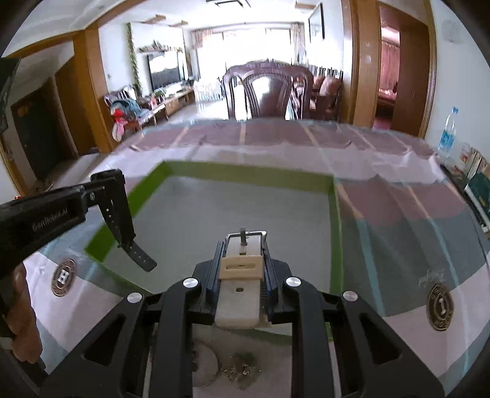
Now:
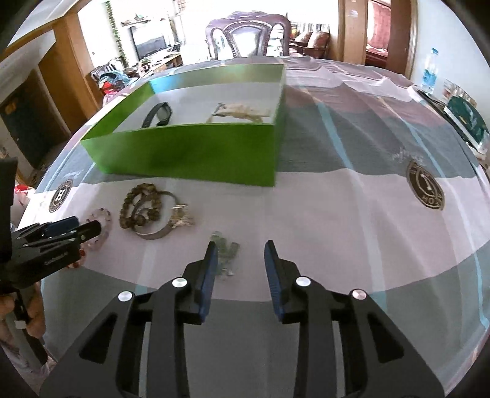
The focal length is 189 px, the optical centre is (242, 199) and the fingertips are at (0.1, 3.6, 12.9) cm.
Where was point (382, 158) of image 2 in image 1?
[410, 290]
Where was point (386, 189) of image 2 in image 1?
[406, 327]
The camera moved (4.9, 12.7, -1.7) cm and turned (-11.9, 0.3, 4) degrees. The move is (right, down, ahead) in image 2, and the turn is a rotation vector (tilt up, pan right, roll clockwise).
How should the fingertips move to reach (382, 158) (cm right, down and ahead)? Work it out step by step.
Match in image 1: (410, 290)
Lens distortion: too large to triangulate
Estimated depth ≈ 19.5 cm
Right of the camera ≈ 18.6 cm
Down from the camera ≈ -5.3 cm
From the fingertips = (right, down, depth) - fingertips = (18.6, -5.3, 19.5) - (0.1, 3.6, 12.9) = (18.5, -8.9, 6.6) cm
Between the fingers? no
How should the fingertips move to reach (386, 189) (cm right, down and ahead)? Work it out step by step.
Match in image 1: (406, 327)
Lens distortion: too large to triangulate
Estimated depth ≈ 16.8 cm
Right of the camera ≈ 16.4 cm
Down from the camera ≈ -1.1 cm
From the fingertips = (right, down, depth) - fingertips = (16.4, -1.1, 16.8) - (0.1, 3.6, 12.9) = (16.3, -4.7, 3.9) cm
Between the fingers? no
